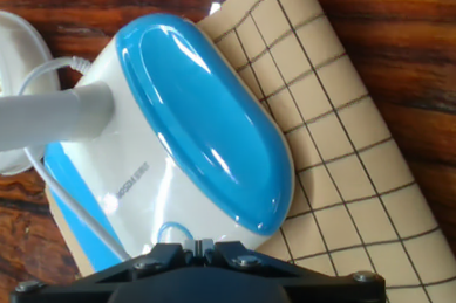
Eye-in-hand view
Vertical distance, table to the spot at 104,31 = 0.0 inches
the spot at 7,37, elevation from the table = 1.5 inches
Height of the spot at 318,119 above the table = 0.8 inches
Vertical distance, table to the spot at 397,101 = 0.0 inches
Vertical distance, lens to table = 10.8 inches
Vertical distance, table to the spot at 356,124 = 1.0 inches
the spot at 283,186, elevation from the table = 0.9 inches
